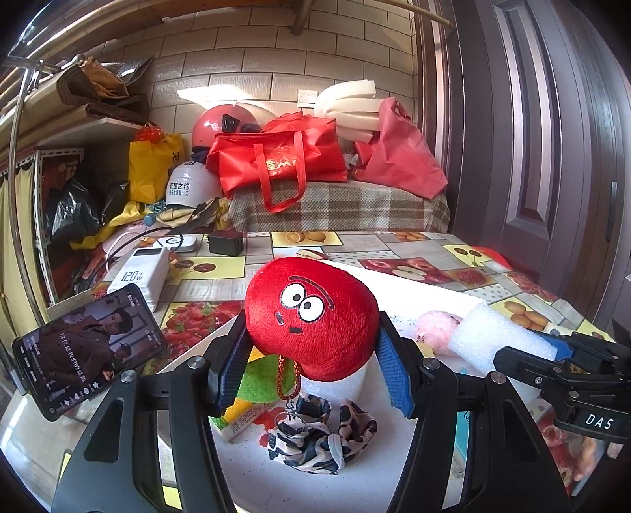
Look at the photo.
* **dist the surface at [172, 256] to the surface at [258, 254]:** 18 centimeters.
* **depth to the white tray at [430, 304]:** 29 centimeters.
